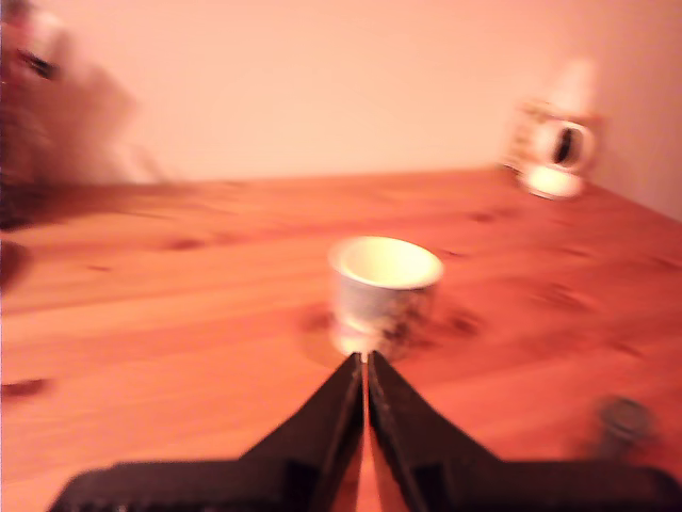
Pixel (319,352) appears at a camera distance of 376 mm.
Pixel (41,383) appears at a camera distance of 319 mm.
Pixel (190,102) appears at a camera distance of 601 mm.
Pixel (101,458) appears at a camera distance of 278 mm.
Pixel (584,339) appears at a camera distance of 431 mm.
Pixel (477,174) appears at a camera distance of 788 mm.
